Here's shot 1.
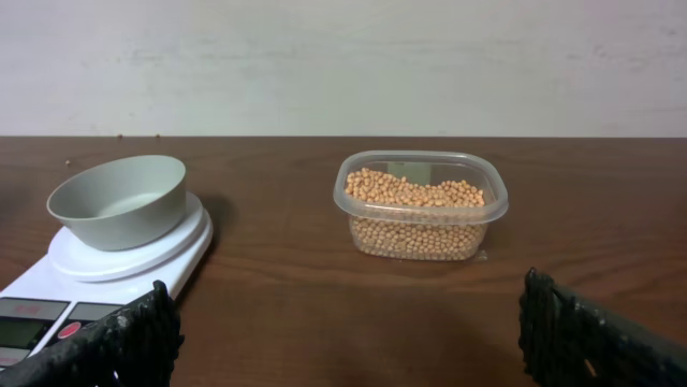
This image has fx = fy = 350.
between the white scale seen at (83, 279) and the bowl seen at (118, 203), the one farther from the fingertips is the bowl.
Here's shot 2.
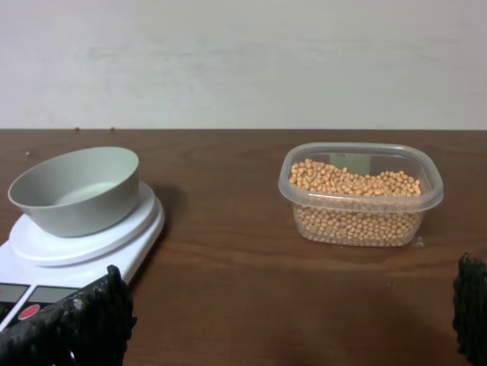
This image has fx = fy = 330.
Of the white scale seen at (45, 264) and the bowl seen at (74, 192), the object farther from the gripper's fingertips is the bowl.
